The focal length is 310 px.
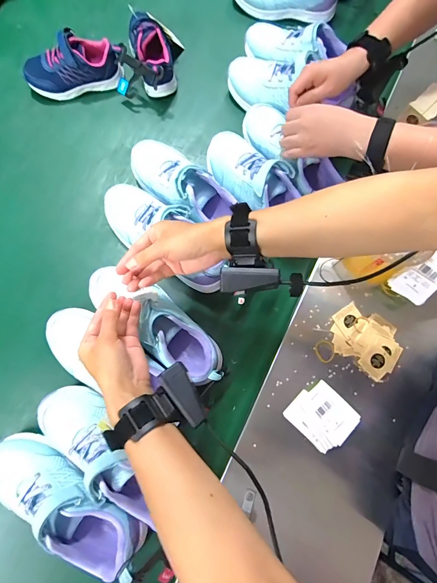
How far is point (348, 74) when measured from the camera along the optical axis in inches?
18.74

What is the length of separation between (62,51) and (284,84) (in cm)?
39.3

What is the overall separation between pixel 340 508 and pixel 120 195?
91.8 centimetres

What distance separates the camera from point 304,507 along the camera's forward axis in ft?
2.69

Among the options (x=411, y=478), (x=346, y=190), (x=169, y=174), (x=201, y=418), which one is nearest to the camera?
(x=346, y=190)

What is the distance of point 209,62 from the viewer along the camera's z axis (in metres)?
0.65

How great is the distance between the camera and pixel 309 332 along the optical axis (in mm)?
496

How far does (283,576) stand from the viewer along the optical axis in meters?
0.24

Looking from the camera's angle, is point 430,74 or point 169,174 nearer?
point 169,174

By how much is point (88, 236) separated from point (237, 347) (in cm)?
32.7

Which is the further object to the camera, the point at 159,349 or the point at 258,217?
the point at 159,349

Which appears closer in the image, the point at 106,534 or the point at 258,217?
the point at 258,217

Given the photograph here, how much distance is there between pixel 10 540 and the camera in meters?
0.43

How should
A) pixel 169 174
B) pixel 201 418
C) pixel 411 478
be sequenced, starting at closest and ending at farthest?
pixel 201 418
pixel 411 478
pixel 169 174

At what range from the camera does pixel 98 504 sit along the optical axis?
387 mm

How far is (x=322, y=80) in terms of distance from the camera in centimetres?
47.6

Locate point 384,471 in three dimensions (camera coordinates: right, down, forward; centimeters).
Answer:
(25.7, 27.9, 48.3)

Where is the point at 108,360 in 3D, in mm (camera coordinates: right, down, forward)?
(-120, 75, 341)

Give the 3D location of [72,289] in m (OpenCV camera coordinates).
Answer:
(-0.253, -0.003, 0.540)

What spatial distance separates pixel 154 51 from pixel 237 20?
0.24m

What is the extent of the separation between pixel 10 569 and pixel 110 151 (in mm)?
666

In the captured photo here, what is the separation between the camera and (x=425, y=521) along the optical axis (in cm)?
36.3

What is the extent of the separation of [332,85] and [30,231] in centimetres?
56.1
